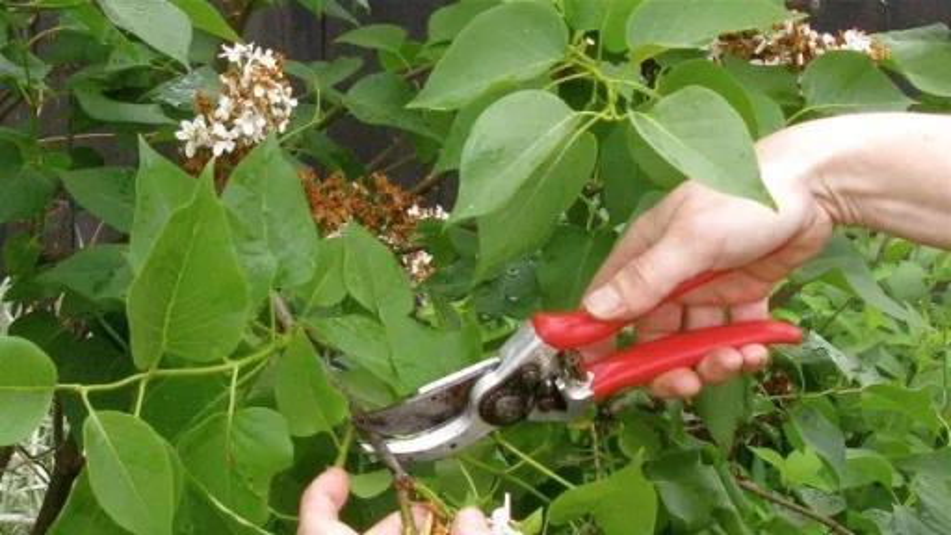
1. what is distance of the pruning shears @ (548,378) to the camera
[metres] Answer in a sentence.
The pruning shears @ (548,378) is at a depth of 1.26 m.
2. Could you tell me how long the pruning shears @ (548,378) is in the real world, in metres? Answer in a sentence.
End to end, the pruning shears @ (548,378) spans about 0.22 m.
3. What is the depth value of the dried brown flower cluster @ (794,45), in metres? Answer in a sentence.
The camera is separated from the dried brown flower cluster @ (794,45) by 1.42 m.
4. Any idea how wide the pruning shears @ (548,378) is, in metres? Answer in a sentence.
The pruning shears @ (548,378) measures 0.05 m across.
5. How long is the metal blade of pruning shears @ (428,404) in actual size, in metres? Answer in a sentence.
The overall length of the metal blade of pruning shears @ (428,404) works out to 0.07 m.
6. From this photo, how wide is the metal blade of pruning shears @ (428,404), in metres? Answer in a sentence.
Edge to edge, the metal blade of pruning shears @ (428,404) spans 0.02 m.
